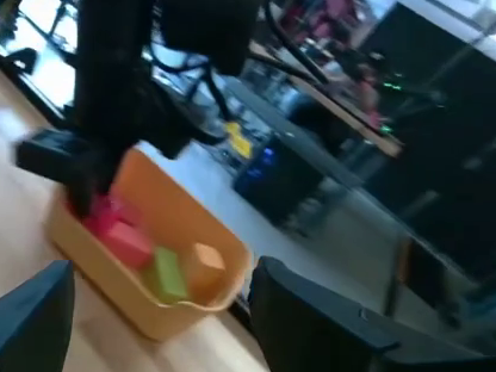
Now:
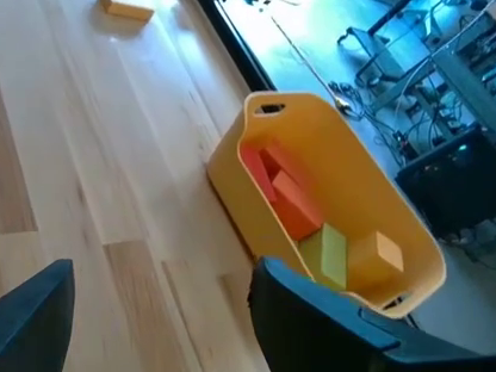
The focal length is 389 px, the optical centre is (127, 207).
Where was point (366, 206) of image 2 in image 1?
[186, 225]
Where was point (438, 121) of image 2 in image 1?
[246, 133]
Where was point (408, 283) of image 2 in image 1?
[231, 278]
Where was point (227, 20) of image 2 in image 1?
[38, 92]
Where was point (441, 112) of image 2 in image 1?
[246, 126]
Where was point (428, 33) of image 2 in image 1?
hidden
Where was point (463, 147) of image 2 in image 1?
[268, 150]
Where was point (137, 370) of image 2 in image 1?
out of view
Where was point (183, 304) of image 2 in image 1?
hidden
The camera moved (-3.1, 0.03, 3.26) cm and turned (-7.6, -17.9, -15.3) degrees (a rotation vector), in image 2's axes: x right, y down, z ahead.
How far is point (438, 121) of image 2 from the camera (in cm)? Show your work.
Match in image 1: (246, 133)
Lens distortion: small
With the camera's turn undone = (246, 133) rotated by (7.6, 17.9, 15.3) degrees = (432, 120)
Disparity in x = 432 - 438 = -6 px, too small to triangulate
Depth ≈ 279.7 cm
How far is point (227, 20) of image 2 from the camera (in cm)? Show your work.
Match in image 1: (38, 92)
Lens distortion: small
With the camera's turn undone = (38, 92) rotated by (7.6, 17.9, 15.3) degrees = (200, 31)
Disparity in x = 200 - 227 = -27 px
Pixels from centre = 200 - 127 = 73 px
Depth = (focal length · move right - pixels from centre · move ahead) / disparity = (389 · (-3.1) - 73 · 3.26) / (-27) = (-1205.9 - 237.98) / (-27) = -1443.88 / (-27) = 53.5 cm
